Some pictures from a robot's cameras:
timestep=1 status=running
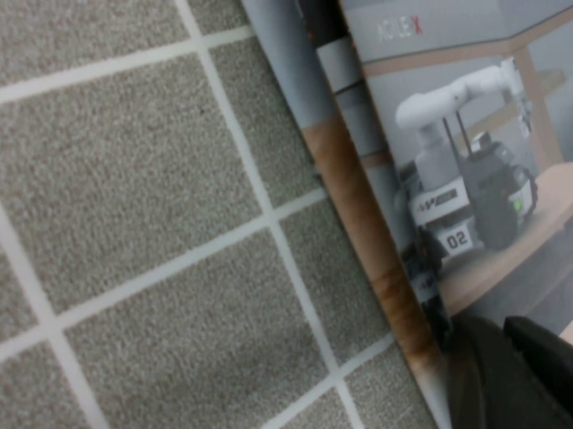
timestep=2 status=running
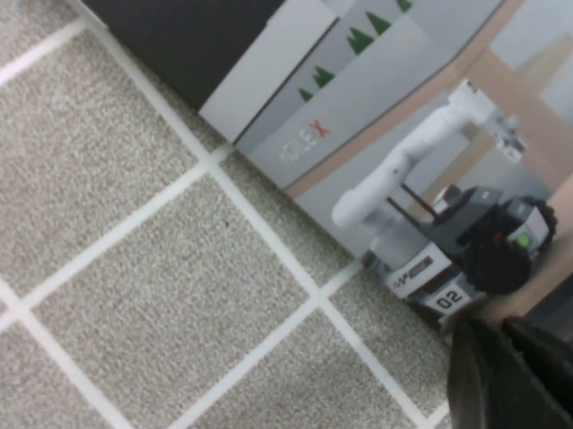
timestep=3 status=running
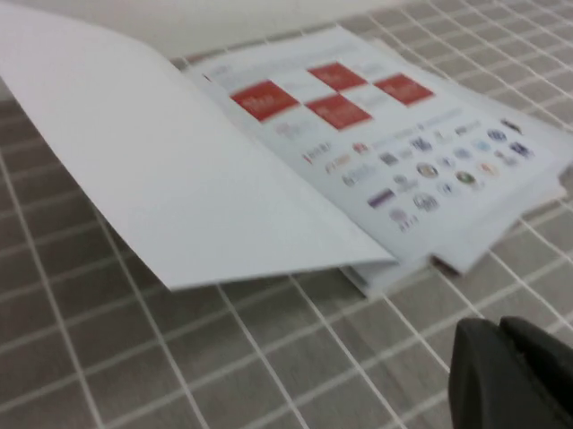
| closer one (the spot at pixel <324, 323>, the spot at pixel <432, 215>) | the spot at pixel <324, 323> |
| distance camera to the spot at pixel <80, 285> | 32.4 centimeters |
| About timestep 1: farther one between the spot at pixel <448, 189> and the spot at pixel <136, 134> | the spot at pixel <448, 189> |
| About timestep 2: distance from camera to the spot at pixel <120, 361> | 11.0 centimeters |
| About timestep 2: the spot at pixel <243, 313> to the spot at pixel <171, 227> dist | 2.4 centimeters |
